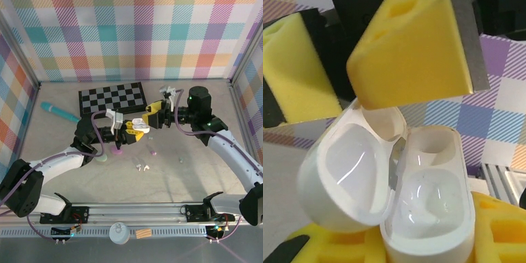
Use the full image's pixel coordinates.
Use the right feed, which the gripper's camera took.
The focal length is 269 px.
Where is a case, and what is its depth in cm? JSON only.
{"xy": [431, 204], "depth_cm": 6.3}
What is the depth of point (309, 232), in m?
0.063
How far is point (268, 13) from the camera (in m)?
0.640
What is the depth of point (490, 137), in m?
0.735
